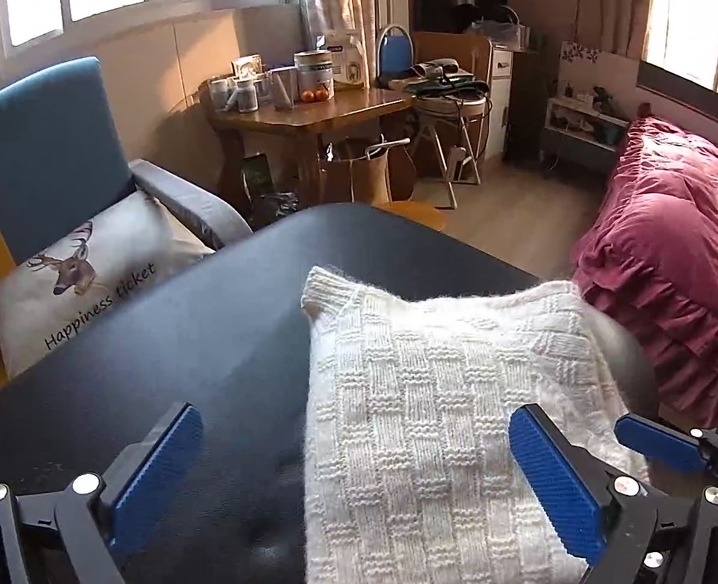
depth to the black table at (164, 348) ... 354 millimeters
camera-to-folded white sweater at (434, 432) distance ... 198 millimeters
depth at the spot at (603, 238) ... 603 millimeters
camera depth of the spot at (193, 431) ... 96 millimeters
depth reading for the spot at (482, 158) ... 1821 millimeters
